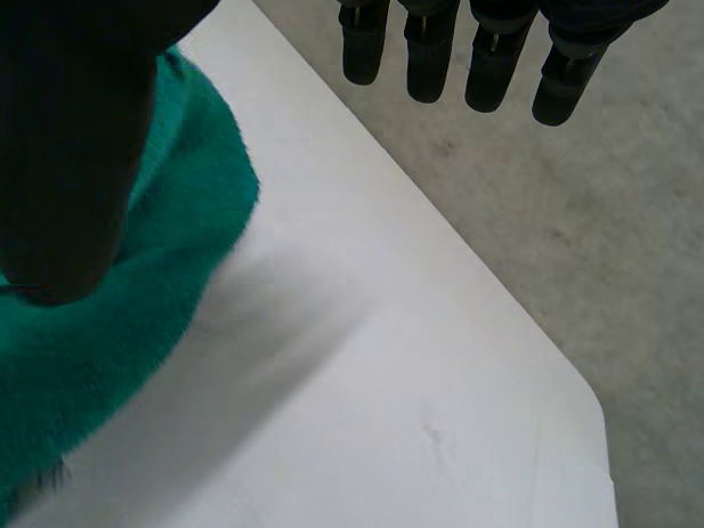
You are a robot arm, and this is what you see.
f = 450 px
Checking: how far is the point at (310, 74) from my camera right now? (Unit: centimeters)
69.3 centimeters.
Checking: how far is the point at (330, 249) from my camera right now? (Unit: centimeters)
41.9 centimeters.
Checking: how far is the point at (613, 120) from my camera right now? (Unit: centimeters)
57.1 centimeters.
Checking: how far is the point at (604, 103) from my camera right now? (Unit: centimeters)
57.0 centimeters.
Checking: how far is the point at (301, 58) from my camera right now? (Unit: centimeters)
71.0 centimeters.
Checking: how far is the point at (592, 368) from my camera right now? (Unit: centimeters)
67.6 centimeters.
